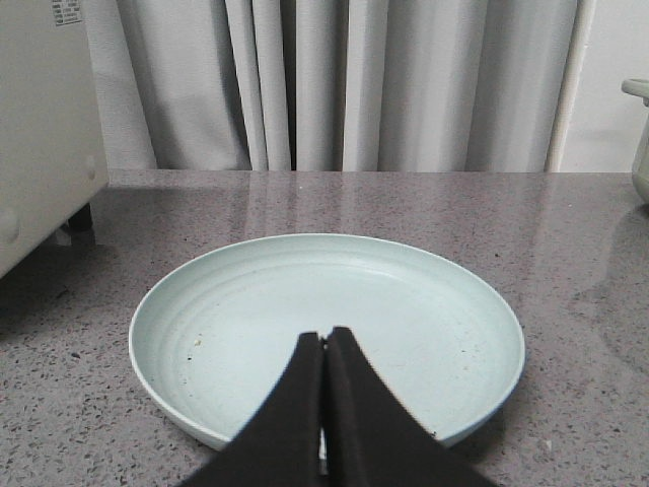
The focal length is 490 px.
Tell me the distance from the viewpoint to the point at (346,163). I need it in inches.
About 24.8 inches.
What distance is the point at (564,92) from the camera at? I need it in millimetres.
Somewhere near 601 millimetres.
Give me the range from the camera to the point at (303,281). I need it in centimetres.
The depth is 33.8 centimetres.
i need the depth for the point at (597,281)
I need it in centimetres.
The camera is 36.6 centimetres from the point at (597,281).
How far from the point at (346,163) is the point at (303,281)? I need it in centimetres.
Around 31.8 centimetres.
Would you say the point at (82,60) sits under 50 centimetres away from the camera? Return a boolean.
true
